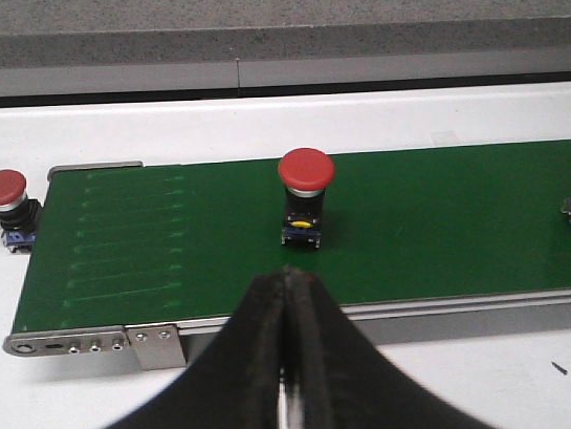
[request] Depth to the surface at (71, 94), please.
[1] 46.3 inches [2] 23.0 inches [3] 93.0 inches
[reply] 2
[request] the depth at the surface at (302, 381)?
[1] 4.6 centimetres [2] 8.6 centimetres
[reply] 2
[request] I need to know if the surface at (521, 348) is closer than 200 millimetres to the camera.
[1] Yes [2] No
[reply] 2
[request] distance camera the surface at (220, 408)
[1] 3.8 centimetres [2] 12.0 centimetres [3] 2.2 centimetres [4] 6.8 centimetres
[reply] 4
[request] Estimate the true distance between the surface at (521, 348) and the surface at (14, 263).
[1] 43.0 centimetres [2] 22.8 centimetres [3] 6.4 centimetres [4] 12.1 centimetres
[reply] 1
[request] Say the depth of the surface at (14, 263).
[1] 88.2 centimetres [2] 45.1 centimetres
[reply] 2
